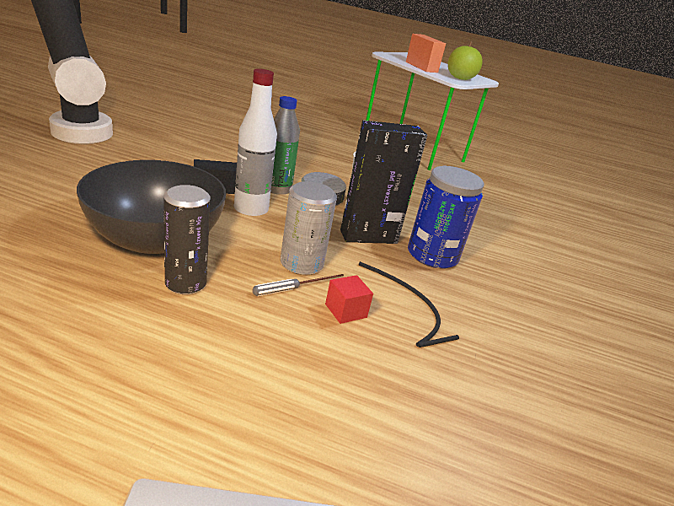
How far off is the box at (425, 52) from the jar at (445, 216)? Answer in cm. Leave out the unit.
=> 52.5
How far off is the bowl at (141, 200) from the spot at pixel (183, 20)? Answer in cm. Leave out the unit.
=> 148.9
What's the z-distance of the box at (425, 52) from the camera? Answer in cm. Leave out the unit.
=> 110.9
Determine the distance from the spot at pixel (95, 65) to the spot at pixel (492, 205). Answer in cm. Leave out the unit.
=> 82.2
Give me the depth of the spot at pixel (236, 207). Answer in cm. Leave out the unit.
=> 85.4
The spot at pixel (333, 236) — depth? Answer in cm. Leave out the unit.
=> 83.8
